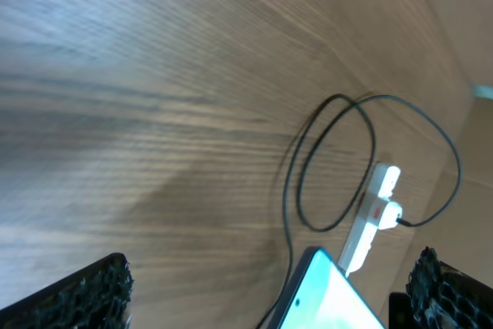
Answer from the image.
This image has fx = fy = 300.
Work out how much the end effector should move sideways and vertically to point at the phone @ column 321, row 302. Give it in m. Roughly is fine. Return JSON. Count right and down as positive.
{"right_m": 0.03, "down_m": 0.08}
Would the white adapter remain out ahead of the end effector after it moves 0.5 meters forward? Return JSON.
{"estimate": false}
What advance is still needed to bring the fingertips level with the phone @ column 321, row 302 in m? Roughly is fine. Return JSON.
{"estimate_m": 0.05}
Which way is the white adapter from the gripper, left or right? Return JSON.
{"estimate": "right"}
